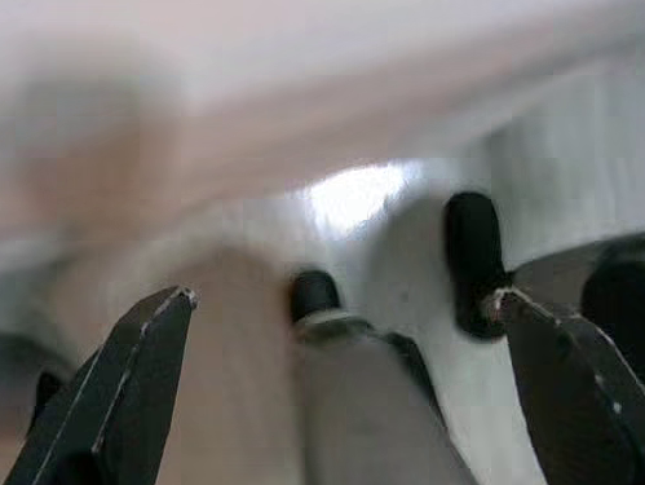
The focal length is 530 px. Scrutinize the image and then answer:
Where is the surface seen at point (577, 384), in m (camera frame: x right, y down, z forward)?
(0.039, 0.022, 0.083)

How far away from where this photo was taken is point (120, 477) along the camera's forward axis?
7.2 centimetres

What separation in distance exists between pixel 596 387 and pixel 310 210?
22.77 inches

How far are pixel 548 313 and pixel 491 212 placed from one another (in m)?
0.57

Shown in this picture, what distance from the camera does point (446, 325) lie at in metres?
0.66

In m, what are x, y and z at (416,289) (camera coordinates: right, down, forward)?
(0.114, 0.056, 0.645)

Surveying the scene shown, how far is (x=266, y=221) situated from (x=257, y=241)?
2.7 centimetres

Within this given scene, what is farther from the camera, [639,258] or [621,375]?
[639,258]

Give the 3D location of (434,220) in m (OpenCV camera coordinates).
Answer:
(0.136, -0.027, 0.645)

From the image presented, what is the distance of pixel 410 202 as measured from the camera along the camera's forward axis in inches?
25.29

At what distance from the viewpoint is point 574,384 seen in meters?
0.08

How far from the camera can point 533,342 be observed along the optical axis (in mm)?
98

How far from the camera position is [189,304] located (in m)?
0.11

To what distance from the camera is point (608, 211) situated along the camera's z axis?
0.65 metres

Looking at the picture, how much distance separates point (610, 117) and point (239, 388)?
1.842ft

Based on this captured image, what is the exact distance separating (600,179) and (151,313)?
0.67 meters

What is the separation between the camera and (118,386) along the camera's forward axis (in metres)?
0.07

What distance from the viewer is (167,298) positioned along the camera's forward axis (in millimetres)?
101

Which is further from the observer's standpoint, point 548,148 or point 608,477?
point 548,148

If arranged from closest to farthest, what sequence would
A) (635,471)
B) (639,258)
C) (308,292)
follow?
1. (635,471)
2. (639,258)
3. (308,292)

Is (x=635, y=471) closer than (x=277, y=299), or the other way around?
(x=635, y=471)

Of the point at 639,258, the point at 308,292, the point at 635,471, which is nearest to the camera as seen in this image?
the point at 635,471
